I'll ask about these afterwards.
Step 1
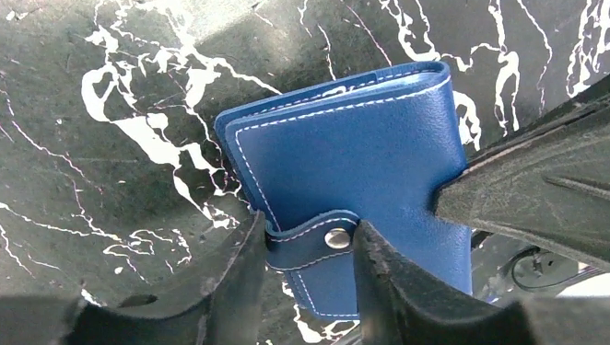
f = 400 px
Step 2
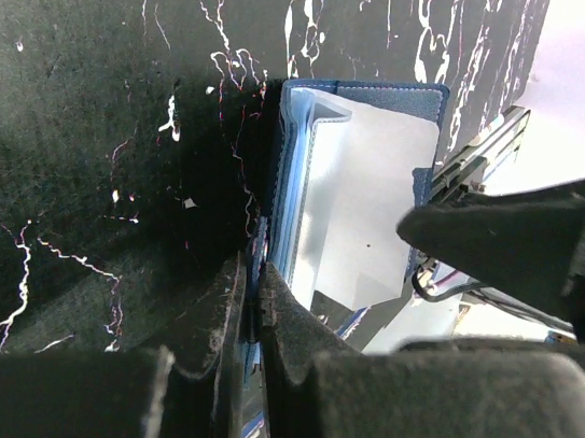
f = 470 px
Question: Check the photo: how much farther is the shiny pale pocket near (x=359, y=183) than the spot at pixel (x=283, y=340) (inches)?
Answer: 3.6in

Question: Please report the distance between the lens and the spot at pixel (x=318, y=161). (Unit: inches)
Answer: 6.1in

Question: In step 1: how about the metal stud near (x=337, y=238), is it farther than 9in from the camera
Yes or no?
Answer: no

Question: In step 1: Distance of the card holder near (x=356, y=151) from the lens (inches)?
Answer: 5.1in

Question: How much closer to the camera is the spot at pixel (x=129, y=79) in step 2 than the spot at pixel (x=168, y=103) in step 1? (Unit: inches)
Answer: 1.4in

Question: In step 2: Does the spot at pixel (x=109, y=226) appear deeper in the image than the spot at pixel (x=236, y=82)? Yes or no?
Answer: no

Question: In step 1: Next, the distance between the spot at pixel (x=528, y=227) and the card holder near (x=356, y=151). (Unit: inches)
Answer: 2.5in

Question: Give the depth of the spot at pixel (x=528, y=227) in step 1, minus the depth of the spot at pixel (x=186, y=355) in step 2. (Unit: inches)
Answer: 2.2in

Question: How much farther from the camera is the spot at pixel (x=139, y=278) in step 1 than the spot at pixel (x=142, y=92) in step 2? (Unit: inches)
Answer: 2.1in

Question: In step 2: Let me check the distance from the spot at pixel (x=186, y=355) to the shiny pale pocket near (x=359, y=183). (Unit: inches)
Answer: 4.4in

